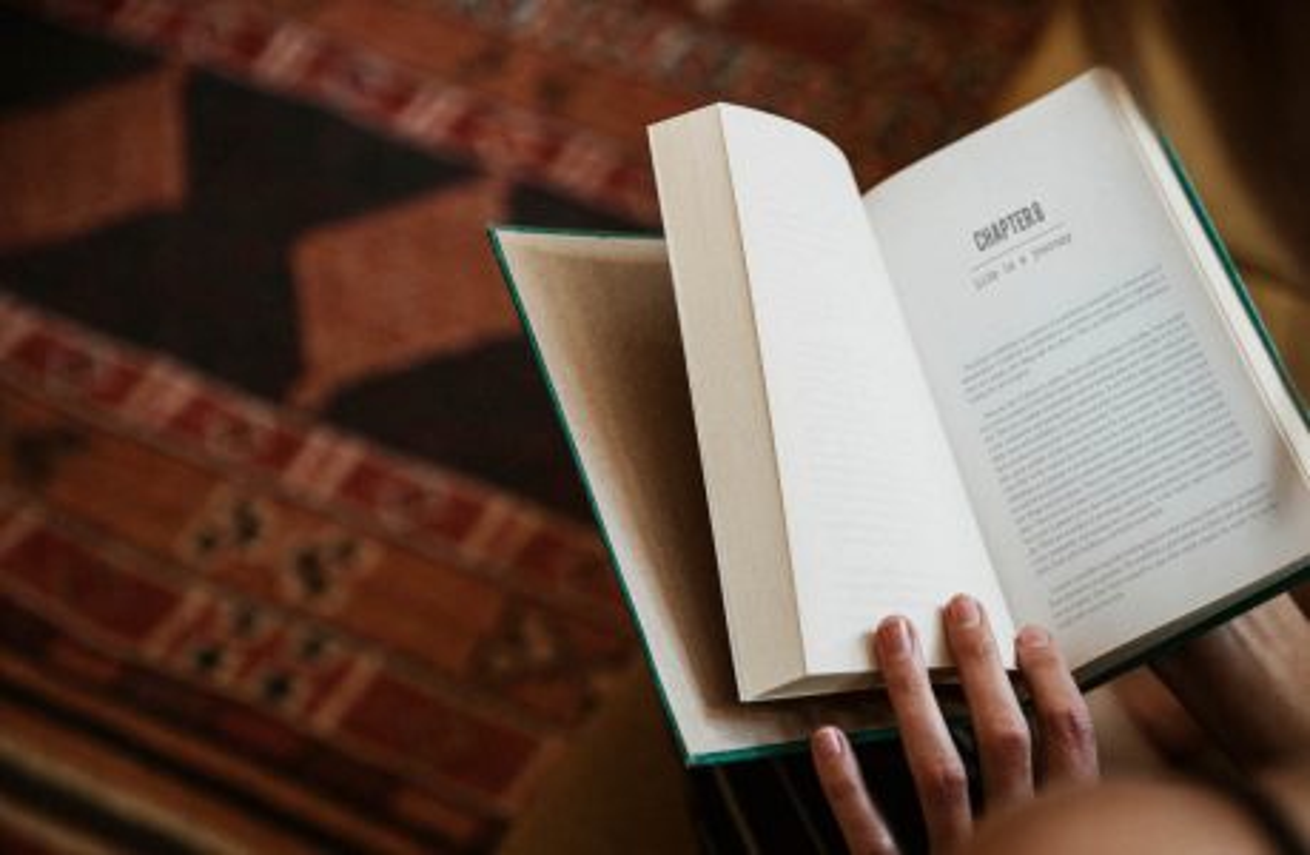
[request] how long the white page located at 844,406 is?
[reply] ~200 mm
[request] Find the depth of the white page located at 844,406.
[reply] ~678 mm
